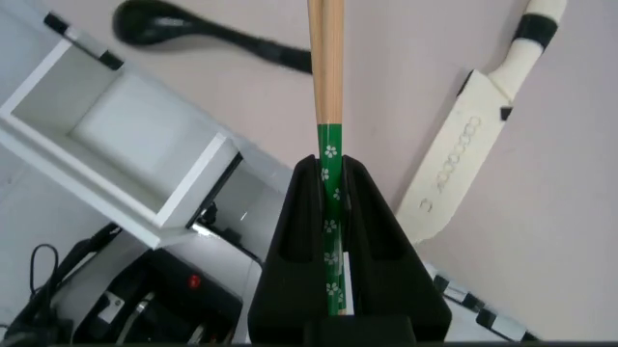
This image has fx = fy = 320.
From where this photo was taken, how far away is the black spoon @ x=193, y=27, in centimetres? about 23.0cm
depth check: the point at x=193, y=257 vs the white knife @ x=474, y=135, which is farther the point at x=193, y=257
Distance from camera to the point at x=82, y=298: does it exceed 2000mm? no
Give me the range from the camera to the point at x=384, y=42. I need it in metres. about 0.245m
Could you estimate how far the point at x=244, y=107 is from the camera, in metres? about 0.239m
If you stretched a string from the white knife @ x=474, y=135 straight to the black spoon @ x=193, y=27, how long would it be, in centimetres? about 22.0cm
